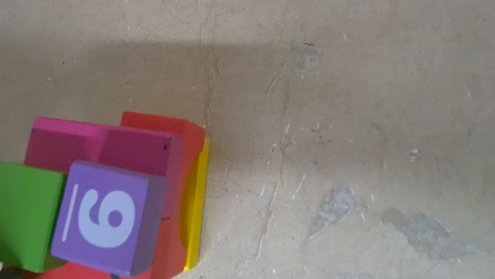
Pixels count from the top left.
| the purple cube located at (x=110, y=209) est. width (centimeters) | 3 |
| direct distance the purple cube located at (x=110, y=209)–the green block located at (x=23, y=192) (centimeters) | 3 |
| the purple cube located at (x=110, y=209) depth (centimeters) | 12 |
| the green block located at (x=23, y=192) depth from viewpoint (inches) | 5 |
